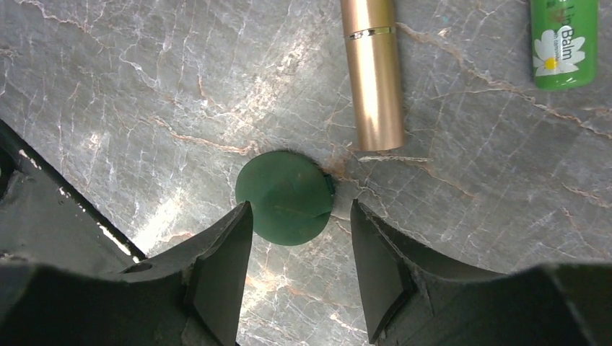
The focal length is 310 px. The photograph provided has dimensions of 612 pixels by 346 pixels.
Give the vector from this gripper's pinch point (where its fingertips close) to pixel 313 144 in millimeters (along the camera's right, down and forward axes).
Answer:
(6, -32, 10)

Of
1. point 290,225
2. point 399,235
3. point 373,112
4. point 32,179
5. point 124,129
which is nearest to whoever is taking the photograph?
point 399,235

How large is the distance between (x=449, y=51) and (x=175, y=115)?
0.464 feet

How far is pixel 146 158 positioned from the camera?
18.4cm

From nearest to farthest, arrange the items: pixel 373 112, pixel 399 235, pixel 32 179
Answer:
pixel 399 235 → pixel 373 112 → pixel 32 179

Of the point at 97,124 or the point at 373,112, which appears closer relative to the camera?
the point at 373,112

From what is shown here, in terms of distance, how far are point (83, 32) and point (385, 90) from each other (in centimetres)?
16.7

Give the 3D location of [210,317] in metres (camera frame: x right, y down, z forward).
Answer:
(-0.025, 0.037, 0.081)

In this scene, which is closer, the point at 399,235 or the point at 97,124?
the point at 399,235

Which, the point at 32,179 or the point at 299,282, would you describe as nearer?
the point at 299,282

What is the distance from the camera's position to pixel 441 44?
0.13 m

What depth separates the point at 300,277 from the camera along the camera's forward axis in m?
0.18

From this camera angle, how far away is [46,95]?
0.19 meters

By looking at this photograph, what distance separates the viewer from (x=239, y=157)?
17.1cm

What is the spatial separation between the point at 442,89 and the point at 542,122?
0.04 m

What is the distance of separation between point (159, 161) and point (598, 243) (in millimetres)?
228

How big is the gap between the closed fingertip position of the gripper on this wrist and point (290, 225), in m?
0.01

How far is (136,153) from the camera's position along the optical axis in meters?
0.18

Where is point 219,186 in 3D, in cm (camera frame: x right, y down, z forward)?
(-4.8, 0.7, 17.9)

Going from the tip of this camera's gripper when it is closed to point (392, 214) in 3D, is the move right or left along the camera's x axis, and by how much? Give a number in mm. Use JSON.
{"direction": "right", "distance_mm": 47}

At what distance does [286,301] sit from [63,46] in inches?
7.78

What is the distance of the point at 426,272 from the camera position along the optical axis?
67 mm

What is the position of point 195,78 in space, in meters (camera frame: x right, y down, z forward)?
(-0.057, -0.051, 0.164)

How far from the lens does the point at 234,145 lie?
6.66 inches

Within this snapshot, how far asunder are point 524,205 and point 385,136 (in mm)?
75

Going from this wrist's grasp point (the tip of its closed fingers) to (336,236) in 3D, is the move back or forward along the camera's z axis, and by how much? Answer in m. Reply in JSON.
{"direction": "forward", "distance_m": 0.021}

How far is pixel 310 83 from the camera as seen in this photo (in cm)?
15.1
